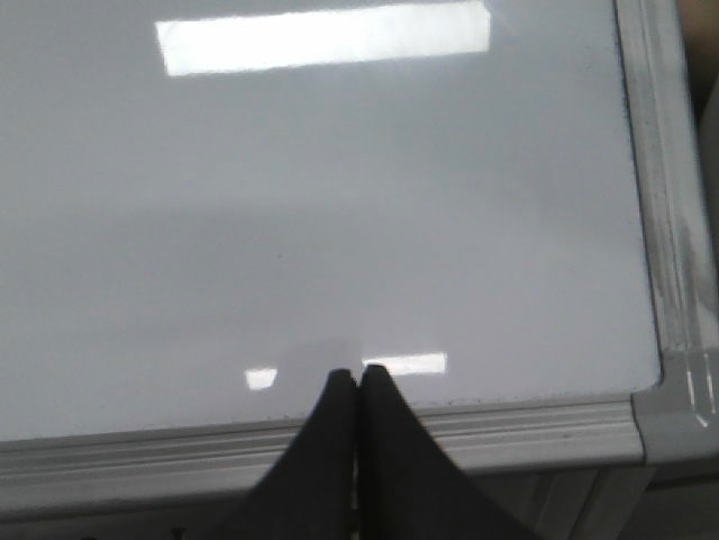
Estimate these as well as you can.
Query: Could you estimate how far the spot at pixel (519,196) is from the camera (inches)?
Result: 7.9 inches
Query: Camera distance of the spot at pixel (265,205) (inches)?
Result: 7.7 inches
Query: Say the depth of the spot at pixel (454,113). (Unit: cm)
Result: 20.4 centimeters
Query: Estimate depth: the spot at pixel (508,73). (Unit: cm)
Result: 20.8 centimeters
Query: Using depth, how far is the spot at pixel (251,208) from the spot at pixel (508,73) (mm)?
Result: 108 millimeters
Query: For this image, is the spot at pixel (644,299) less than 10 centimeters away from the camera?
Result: no
